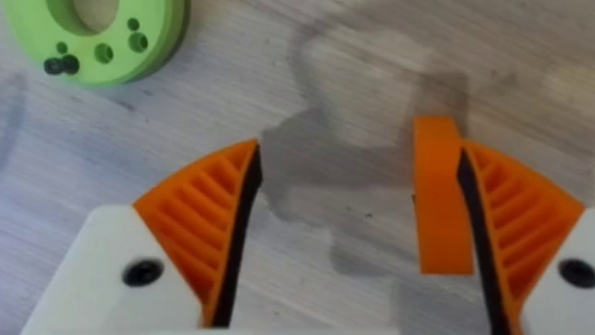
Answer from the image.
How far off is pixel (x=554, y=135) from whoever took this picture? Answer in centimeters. approx. 24.9 centimetres
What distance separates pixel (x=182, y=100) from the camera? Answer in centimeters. approx. 27.7 centimetres
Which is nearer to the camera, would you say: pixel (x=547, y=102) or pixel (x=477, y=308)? pixel (x=547, y=102)
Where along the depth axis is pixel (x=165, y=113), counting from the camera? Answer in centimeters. approx. 28.1 centimetres
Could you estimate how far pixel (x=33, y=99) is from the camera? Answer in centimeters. approx. 29.1 centimetres
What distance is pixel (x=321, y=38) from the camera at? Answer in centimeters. approx. 25.5 centimetres
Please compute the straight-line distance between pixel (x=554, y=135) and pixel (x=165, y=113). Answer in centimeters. approx. 20.3 centimetres
